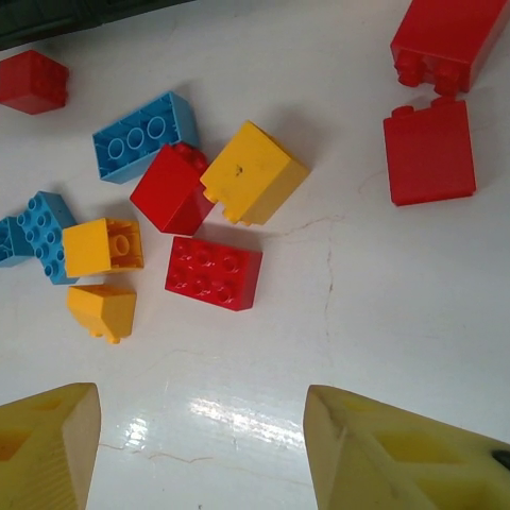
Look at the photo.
Input: Were the wrist camera rolled upside down about its lens axis, would the small red lego at (430, 167) show up to the left or right of the blue brick at (126, 146)?
Output: Left.
Input: Asked which side of the blue brick at (126, 146) the small red lego at (430, 167) is on, which answer would be a lie, right or left?
Output: Left.
